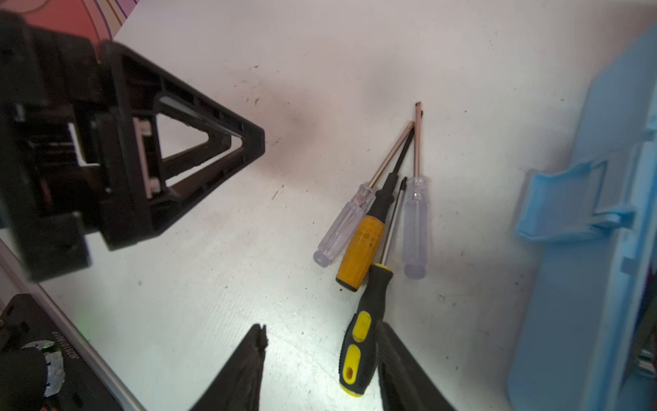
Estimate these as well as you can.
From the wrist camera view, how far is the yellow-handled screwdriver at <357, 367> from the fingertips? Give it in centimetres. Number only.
8.4

